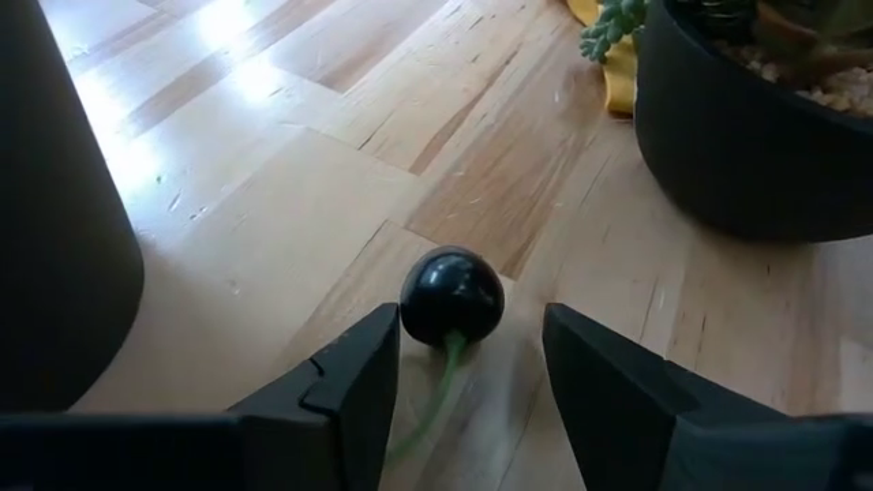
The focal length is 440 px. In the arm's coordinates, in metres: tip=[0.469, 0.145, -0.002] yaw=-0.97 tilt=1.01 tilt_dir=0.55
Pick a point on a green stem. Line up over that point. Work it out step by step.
Green stem: pixel (456, 343)
Going straight down, the gripper lands at: (480, 326)
Offset right in the image ≈ -0.006 m
Offset up in the image ≈ -0.003 m
Image right, in the arm's axes = (cos(yaw), sin(yaw)) = (cos(-0.97), sin(-0.97)) = (0.565, -0.825)
Image up, in the arm's axes = (-sin(yaw), cos(yaw)) = (0.825, 0.565)
Move = offset right * image right + offset up * image up = -0.006 * (0.565, -0.825) + (-0.003) * (0.825, 0.565) = (-0.006, 0.003) m
Goal = tip + move = (0.469, 0.145) + (-0.006, 0.003) = (0.463, 0.148) m
Length of the move = sqrt((-0.006)^2 + 0.003^2) = 0.007 m
Lined up before moving (within 0.02 m)? 0.007 < 0.02, so yes
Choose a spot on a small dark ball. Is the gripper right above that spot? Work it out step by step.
Small dark ball: pixel (453, 288)
Going straight down, the gripper lands at: (480, 326)
Offset right in the image ≈ -0.007 m
Offset up in the image ≈ 0.005 m
Image right, in the arm's axes = (cos(yaw), sin(yaw)) = (cos(-0.97), sin(-0.97)) = (0.565, -0.825)
Image up, in the arm's axes = (-sin(yaw), cos(yaw)) = (0.825, 0.565)
Move = offset right * image right + offset up * image up = -0.007 * (0.565, -0.825) + 0.005 * (0.825, 0.565) = (0.000, 0.009) m
Goal = tip + move = (0.469, 0.145) + (0.000, 0.009) = (0.469, 0.154) m
Length of the move = sqrt(0.000^2 + 0.009^2) = 0.009 m
Lined up (within 0.02 m)? 0.009 < 0.02, so yes
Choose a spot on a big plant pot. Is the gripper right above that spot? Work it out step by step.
Big plant pot: pixel (759, 157)
Going straight down, the gripper lands at: (480, 326)
Offset right in the image ≈ 0.069 m
Offset up in the image ≈ 0.034 m
Image right, in the arm's axes = (cos(yaw), sin(yaw)) = (cos(-0.97), sin(-0.97)) = (0.565, -0.825)
Image up, in the arm's axes = (-sin(yaw), cos(yaw)) = (0.825, 0.565)
Move = offset right * image right + offset up * image up = 0.069 * (0.565, -0.825) + 0.034 * (0.825, 0.565) = (0.067, -0.038) m
Goal = tip + move = (0.469, 0.145) + (0.067, -0.038) = (0.536, 0.107) m
Length of the move = sqrt(0.067^2 + (-0.038)^2) = 0.077 m
Lined up (within 0.02 m)? 0.077 >= 0.02, so no
